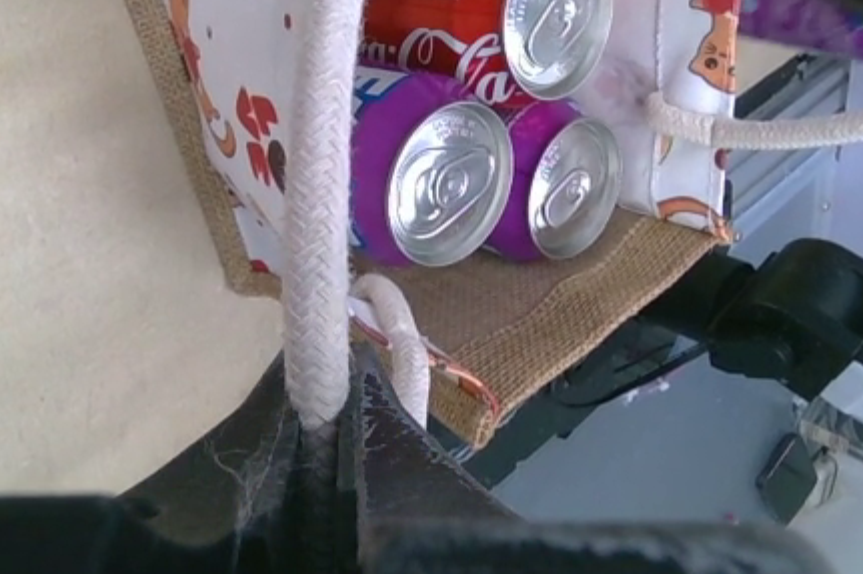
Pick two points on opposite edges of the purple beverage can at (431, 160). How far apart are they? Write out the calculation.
Actual span ≈ 6.0 cm
Opposite edges: (431, 75), (431, 265)
Span in pixels = 265 - 75 = 190 px
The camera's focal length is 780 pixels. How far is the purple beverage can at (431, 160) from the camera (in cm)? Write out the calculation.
Distance = focal length * actual span / span in pixels = 780 * 6.0 / 190 = 24.6 cm
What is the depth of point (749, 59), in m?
0.580
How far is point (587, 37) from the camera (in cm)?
26.7
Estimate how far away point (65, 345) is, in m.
0.305
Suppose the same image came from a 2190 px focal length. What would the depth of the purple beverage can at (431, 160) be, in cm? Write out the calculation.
Distance = focal length * actual span / span in pixels = 2190 * 6.0 / 190 = 69.2 cm
